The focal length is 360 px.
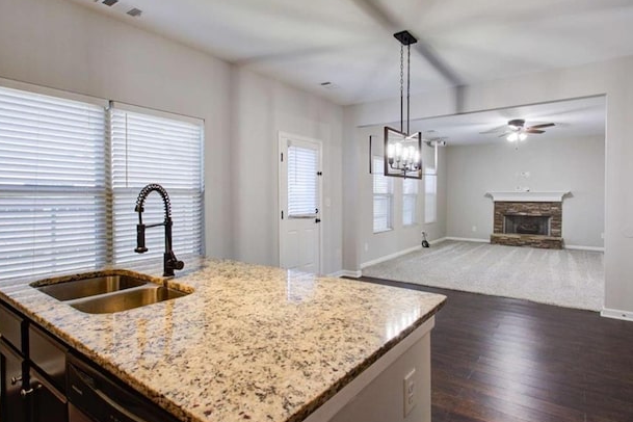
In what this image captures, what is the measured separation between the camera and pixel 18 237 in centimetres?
252

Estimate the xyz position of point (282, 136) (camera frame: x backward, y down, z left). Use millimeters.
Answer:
(-4587, -943, 433)

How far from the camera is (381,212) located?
23.9 feet

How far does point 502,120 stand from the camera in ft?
21.2

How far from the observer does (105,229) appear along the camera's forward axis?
2.97m

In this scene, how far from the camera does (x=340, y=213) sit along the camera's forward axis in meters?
5.75

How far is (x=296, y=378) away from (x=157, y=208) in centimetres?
286

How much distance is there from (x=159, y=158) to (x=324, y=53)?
1920 mm

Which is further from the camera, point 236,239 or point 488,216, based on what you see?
point 488,216

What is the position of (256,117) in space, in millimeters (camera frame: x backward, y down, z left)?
(-4231, -1088, 703)

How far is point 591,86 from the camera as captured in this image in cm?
389

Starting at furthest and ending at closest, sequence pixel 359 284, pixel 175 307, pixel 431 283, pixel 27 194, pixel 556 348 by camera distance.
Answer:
1. pixel 431 283
2. pixel 556 348
3. pixel 27 194
4. pixel 359 284
5. pixel 175 307

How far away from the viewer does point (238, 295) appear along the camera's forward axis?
1.49 m

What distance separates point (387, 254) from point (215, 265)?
5.53 metres

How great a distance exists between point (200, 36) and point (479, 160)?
8357 millimetres

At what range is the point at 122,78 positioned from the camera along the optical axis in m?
3.05

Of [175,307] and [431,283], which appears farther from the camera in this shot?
[431,283]

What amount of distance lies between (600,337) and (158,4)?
4691mm

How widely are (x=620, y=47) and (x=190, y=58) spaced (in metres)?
4.19

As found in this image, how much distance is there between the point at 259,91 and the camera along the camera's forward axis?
14.0ft

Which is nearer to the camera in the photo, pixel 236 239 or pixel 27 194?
pixel 27 194

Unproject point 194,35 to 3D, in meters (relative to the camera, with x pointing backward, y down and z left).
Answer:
(-3.28, -1.59, 1.10)

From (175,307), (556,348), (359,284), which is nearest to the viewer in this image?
(175,307)
